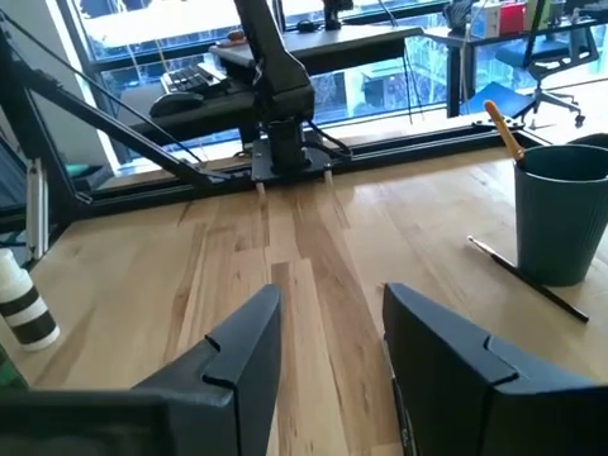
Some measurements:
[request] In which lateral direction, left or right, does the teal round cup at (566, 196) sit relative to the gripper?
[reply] For the teal round cup at (566, 196), it's right.
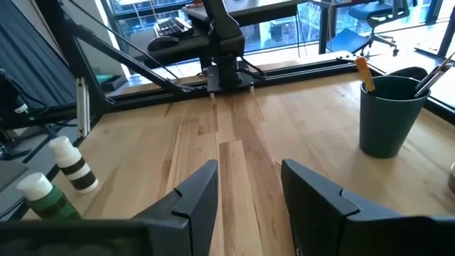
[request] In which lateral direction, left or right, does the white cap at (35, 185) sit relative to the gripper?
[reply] For the white cap at (35, 185), it's left.
